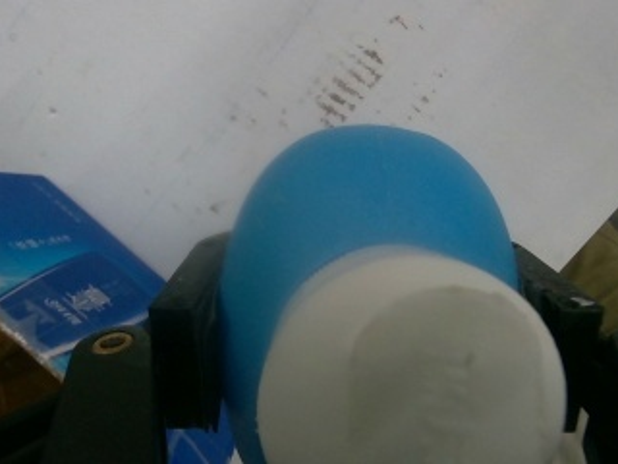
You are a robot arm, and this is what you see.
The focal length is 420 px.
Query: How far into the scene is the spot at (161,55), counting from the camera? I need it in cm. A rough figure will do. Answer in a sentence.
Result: Measured from the camera, the spot at (161,55) is 34 cm away.
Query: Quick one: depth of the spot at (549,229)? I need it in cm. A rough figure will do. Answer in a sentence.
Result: Along the camera's viewing axis, the spot at (549,229) is 35 cm out.
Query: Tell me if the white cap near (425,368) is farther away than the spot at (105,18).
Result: No.
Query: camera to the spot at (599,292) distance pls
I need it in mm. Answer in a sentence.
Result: The estimated depth of the spot at (599,292) from the camera is 474 mm.
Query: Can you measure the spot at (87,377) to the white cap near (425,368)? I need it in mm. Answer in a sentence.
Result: The direct distance between the spot at (87,377) and the white cap near (425,368) works out to 50 mm.
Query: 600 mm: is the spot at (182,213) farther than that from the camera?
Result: No.
